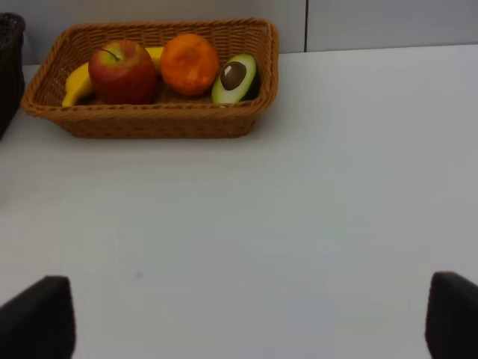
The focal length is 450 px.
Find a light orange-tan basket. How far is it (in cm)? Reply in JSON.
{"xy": [149, 123], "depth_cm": 52.0}
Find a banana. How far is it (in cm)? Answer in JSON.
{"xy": [75, 84], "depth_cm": 55.6}
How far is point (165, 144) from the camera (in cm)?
55.2
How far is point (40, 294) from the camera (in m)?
0.10
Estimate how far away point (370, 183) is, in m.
0.49
